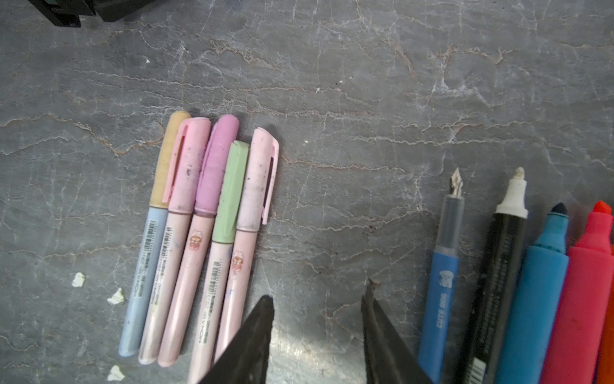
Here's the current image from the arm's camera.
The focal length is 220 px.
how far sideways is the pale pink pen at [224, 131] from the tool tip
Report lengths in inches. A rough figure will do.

2 in to the left

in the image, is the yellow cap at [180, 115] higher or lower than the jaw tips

higher

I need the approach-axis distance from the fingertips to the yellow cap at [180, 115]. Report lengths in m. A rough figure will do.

0.08 m

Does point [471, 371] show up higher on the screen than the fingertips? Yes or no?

no

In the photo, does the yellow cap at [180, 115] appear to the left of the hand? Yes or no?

yes

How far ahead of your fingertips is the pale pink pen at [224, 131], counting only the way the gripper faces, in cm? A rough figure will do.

7 cm

